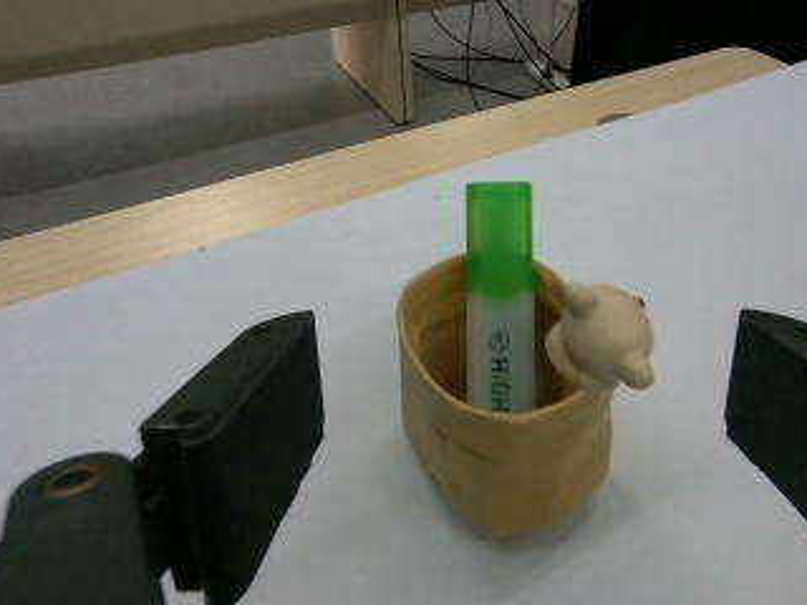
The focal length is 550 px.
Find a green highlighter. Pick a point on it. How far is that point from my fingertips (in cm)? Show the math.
Where the fingertips would meet: pixel (528, 339), depth ≈ 11.4 cm
Green highlighter: pixel (498, 296), depth ≈ 19.5 cm
Forward = object depth − fingertip depth = 19.5 − 11.4 = 8.1 cm
Right of the fingertips ≈ -0.4 cm
Down from the fingertips ≈ -1.0 cm
Straight-line distance = √(forward² + right² + down²) = √(8.1² + (-0.4)² + (-1.0)²) = 8.2 cm
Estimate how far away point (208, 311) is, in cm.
28.8
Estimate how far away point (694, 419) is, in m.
0.256
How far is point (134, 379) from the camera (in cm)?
25.6
